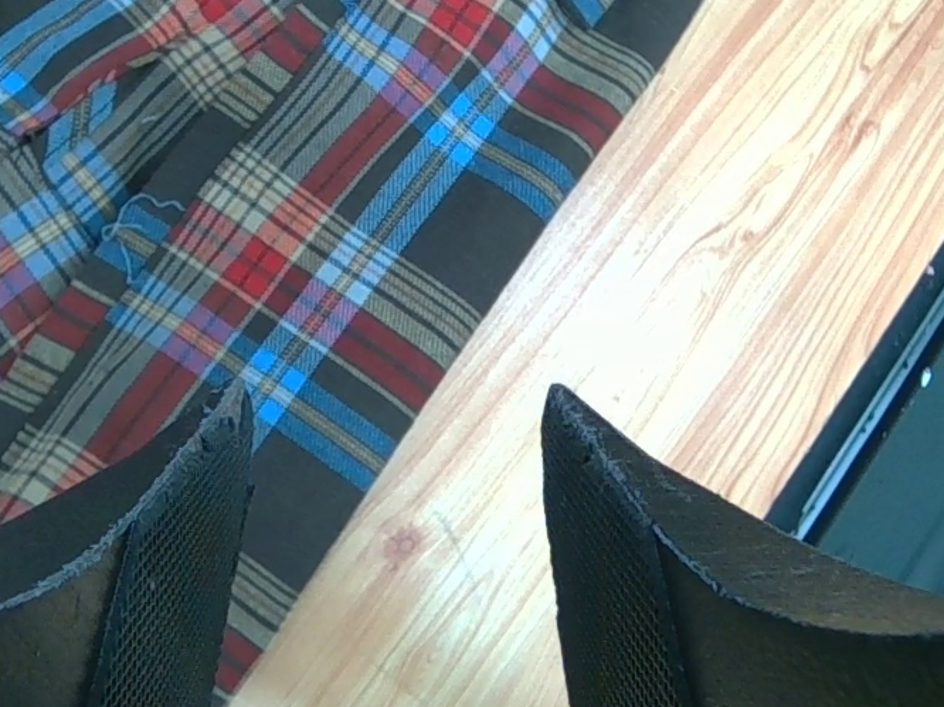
Input: With a forward move of 0.1 m, do the fingertips end up beyond where they'd be level with the plaid shirt @ (85, 111)?
Output: No.
Input: From the plaid shirt @ (85, 111), is the gripper toward the right or left edge of the image?
Output: Right.
